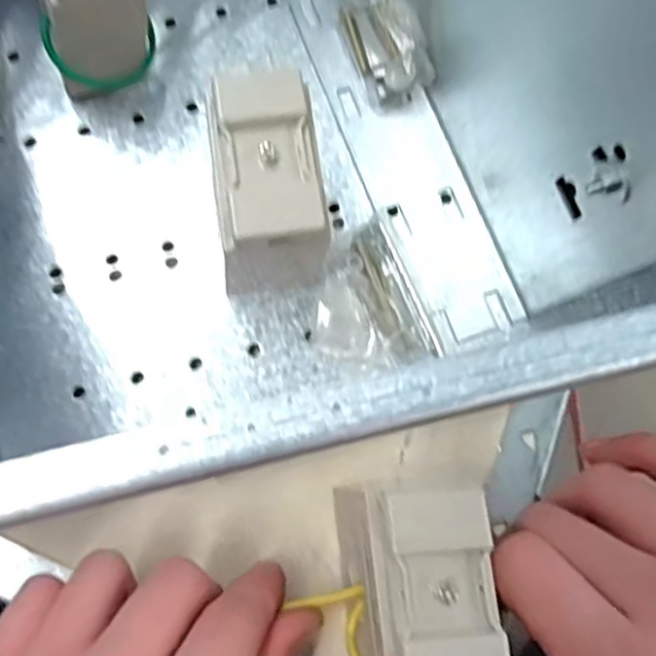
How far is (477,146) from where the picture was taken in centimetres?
31.7

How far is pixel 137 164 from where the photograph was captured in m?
0.306

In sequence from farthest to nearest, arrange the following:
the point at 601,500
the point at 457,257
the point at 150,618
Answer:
the point at 457,257 > the point at 601,500 > the point at 150,618

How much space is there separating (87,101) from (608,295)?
0.812 feet

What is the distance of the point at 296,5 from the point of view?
32.9 cm

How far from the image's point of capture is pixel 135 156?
12.08 inches

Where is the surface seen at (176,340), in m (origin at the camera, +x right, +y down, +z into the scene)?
(-0.065, 0.005, 0.296)

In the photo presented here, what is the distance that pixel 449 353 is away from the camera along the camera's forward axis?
1.015 ft

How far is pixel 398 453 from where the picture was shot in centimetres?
30.9

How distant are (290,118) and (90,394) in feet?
0.461

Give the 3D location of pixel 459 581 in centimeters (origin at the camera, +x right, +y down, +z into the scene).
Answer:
(3.8, 7.6, 22.9)

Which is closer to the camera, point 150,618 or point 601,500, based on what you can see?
point 150,618

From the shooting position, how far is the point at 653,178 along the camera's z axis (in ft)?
0.710

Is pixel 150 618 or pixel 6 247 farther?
pixel 6 247

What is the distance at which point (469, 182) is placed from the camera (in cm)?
32.2

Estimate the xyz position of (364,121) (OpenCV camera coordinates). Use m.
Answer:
(0.016, -0.095, 0.322)

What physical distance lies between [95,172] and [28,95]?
0.048m

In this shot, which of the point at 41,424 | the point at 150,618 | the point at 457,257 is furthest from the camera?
the point at 457,257

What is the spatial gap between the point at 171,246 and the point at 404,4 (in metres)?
0.144

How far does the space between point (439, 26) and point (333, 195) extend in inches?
3.25

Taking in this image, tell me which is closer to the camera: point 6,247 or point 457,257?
point 6,247

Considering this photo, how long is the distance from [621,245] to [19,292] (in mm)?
227

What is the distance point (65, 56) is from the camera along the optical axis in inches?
10.57
